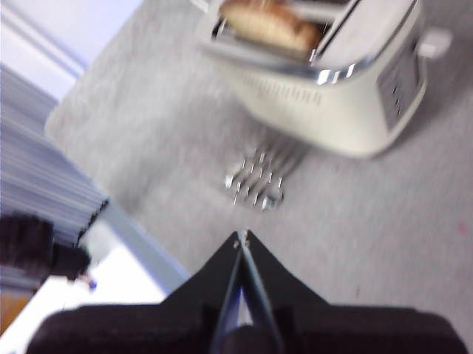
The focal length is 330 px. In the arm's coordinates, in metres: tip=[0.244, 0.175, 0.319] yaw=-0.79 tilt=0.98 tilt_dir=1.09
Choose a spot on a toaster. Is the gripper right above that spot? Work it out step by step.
Toaster: pixel (345, 97)
Spot straight below the gripper: (354, 337)
Error right in the picture ≈ 0.043 m (measured in the arm's xy plane; from this camera angle, the point appears left of the landing spot)
Error up in the picture ≈ 0.193 m
Picture right, in the arm's axes = (cos(yaw), sin(yaw)) = (cos(-0.79), sin(-0.79)) = (0.704, -0.710)
Picture up, in the arm's axes = (-sin(yaw), cos(yaw)) = (0.710, 0.704)
Move = error right × picture right + error up × picture up = 0.043 × (0.704, -0.710) + 0.193 × (0.710, 0.704) = (0.167, 0.105) m
New position = tip + move = (0.244, 0.175) + (0.167, 0.105) = (0.411, 0.280) m
Distance to move = √(0.167² + 0.105²) = 0.197 m
Lined up (within 0.02 m)? 0.197 ≥ 0.02, so no
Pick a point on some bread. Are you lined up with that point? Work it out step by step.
Bread: pixel (263, 21)
Spot straight below the gripper: (354, 337)
Error right in the picture ≈ -0.017 m
Error up in the picture ≈ 0.265 m
Picture right, in the arm's axes = (cos(yaw), sin(yaw)) = (cos(-0.79), sin(-0.79)) = (0.704, -0.710)
Picture up, in the arm's axes = (-sin(yaw), cos(yaw)) = (0.710, 0.704)
Move = error right × picture right + error up × picture up = -0.017 × (0.704, -0.710) + 0.265 × (0.710, 0.704) = (0.176, 0.199) m
New position = tip + move = (0.244, 0.175) + (0.176, 0.199) = (0.420, 0.374) m
Distance to move = √(0.176² + 0.199²) = 0.266 m
Lined up (within 0.02 m)? 0.266 ≥ 0.02, so no
